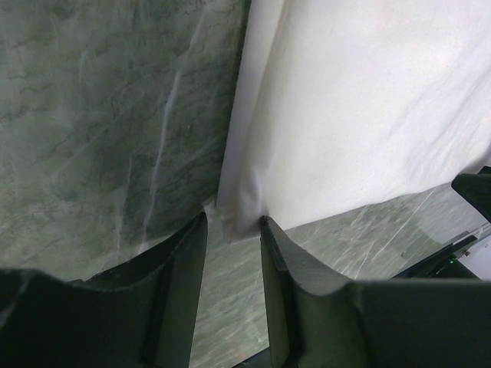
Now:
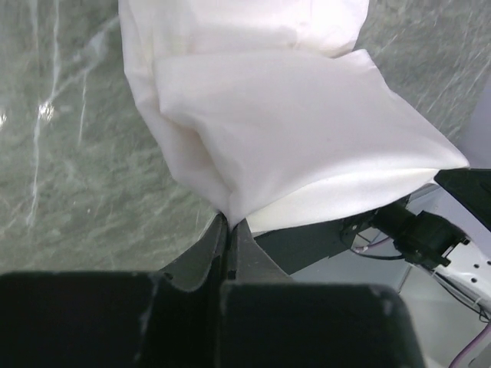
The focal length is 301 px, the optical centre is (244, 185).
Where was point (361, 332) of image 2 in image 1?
on the gripper
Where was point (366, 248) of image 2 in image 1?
hidden
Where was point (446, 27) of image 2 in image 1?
out of view
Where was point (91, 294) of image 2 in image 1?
on the gripper
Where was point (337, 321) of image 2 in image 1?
on the gripper
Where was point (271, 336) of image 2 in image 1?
on the gripper
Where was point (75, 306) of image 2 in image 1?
on the gripper
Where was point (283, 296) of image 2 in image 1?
on the gripper
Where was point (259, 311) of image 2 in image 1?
on the gripper
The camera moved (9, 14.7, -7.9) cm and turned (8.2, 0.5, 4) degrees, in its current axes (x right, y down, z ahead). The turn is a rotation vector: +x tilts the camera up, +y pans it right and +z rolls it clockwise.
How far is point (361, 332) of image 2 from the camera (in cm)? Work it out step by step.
In image 1: it moves with the camera, so can't triangulate
Depth by eye ≈ 3.0 cm
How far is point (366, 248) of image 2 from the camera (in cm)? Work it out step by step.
In image 1: hidden, so can't triangulate
Depth by eye ≈ 65.0 cm
